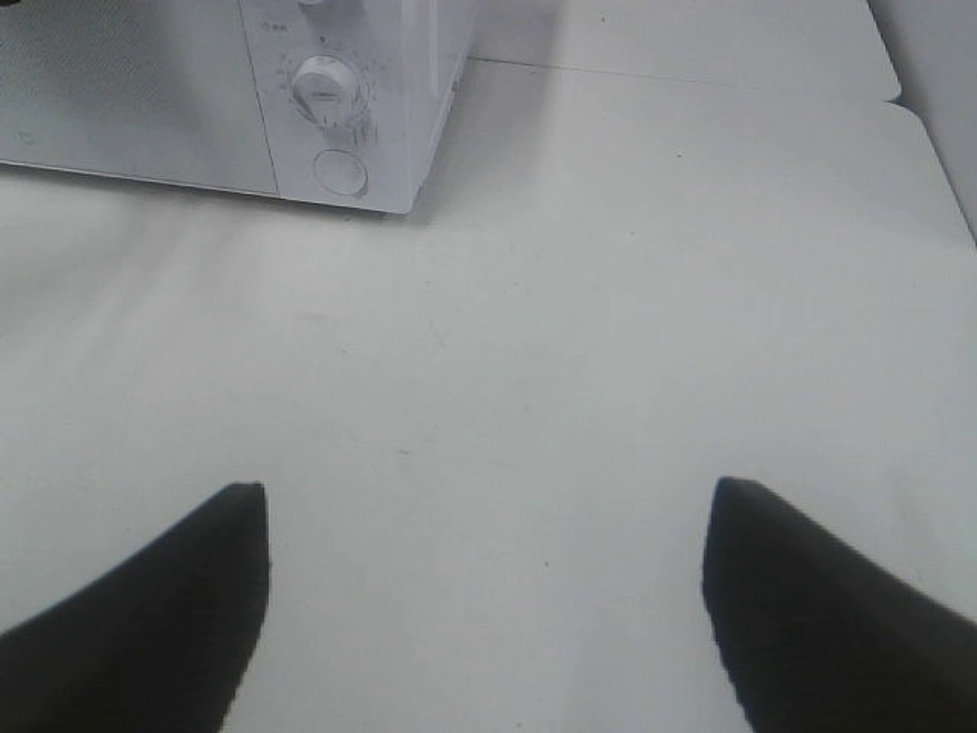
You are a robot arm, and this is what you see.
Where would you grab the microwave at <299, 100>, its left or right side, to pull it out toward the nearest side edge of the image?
Left

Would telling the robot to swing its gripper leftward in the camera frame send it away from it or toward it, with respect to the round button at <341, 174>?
Toward it

